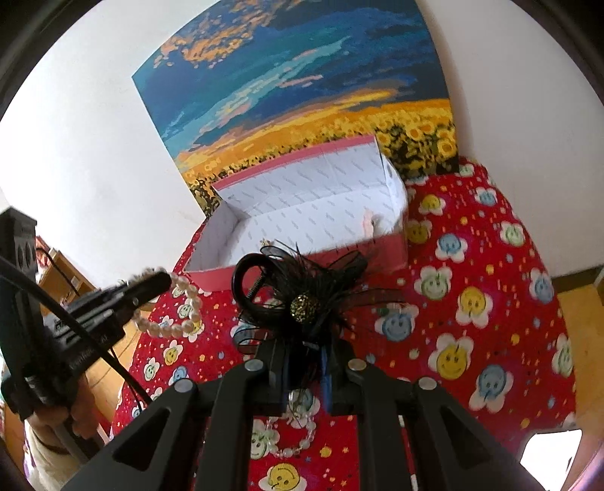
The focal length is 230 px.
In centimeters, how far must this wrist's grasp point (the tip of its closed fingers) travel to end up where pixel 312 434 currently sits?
10.2

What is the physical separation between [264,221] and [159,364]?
28.0 cm

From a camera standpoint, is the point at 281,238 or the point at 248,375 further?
the point at 281,238

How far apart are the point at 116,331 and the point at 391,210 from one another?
30.3cm

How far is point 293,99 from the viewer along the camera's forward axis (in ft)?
0.895

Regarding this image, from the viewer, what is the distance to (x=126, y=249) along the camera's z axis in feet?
2.552

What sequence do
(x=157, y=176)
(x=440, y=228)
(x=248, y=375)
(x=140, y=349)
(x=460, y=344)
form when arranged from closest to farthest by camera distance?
(x=248, y=375)
(x=460, y=344)
(x=440, y=228)
(x=140, y=349)
(x=157, y=176)

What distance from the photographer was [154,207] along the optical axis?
1.839 feet

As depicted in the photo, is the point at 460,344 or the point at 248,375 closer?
the point at 248,375

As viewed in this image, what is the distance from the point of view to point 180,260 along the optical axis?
0.424m

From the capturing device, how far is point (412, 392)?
62 mm

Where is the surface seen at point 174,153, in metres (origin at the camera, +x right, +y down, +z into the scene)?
(-0.254, -0.214, 0.370)

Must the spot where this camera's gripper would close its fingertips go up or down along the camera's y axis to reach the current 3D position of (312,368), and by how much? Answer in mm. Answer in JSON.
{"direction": "down", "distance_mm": 19}

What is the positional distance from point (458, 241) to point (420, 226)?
0.050 metres

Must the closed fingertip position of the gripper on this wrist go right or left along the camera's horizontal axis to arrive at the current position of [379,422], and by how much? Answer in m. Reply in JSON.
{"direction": "right", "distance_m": 0.019}

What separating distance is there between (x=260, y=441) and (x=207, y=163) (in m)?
0.427

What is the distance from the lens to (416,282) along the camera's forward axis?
0.202m

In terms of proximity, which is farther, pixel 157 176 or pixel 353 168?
pixel 157 176

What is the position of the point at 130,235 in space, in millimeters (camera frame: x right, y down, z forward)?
(-653, -98, 692)

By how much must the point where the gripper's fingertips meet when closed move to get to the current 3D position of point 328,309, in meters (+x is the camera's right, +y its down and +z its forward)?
(0.012, -0.012, -0.013)

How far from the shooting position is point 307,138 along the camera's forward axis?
313 millimetres

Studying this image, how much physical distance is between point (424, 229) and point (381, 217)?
5.7 centimetres

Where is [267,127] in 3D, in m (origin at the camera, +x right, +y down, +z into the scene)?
(-0.055, -0.206, 0.312)

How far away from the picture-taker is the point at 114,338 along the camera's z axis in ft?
0.315

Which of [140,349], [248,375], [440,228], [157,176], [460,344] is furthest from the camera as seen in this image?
[157,176]

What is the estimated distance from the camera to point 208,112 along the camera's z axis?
304mm

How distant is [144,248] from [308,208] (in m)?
0.716
